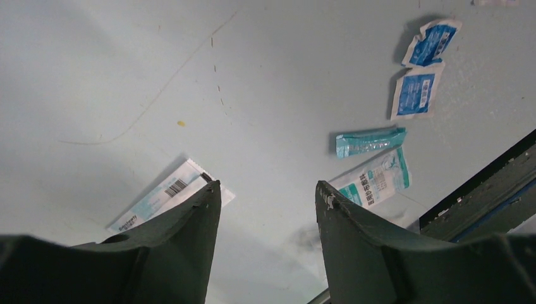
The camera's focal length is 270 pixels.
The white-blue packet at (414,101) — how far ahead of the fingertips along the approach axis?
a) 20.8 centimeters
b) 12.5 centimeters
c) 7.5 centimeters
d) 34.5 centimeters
b) 12.5 centimeters
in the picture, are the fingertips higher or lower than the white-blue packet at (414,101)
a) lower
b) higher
a) lower
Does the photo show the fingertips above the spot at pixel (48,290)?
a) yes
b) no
a) yes
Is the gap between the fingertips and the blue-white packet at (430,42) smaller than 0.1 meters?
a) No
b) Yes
a) No
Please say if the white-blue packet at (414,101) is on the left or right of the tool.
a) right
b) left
a) right
